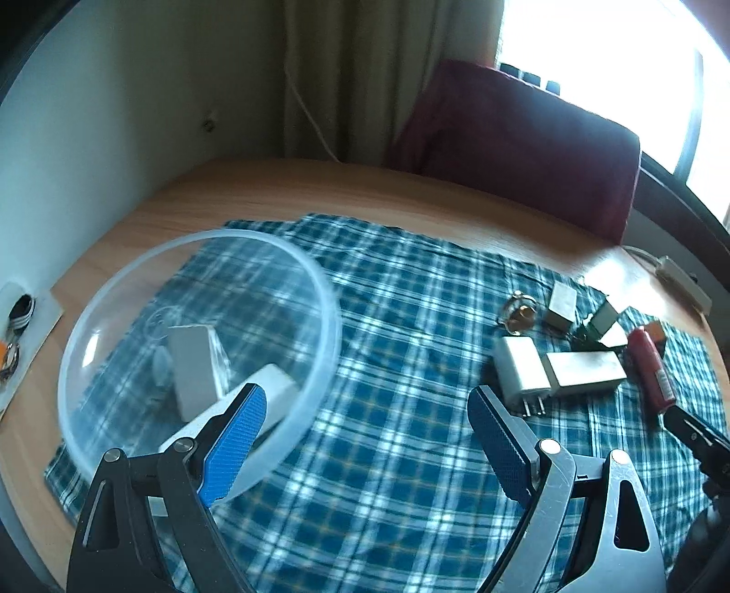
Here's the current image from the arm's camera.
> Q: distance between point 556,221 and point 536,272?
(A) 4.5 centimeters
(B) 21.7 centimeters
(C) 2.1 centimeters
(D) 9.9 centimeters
B
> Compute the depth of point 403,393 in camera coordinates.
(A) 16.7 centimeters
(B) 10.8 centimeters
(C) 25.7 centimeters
A
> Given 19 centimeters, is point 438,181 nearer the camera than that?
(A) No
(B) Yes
A
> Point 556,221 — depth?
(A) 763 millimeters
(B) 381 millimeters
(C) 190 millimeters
B
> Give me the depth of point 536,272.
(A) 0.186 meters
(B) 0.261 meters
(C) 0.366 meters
B
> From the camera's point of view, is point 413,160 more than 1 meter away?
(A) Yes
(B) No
B
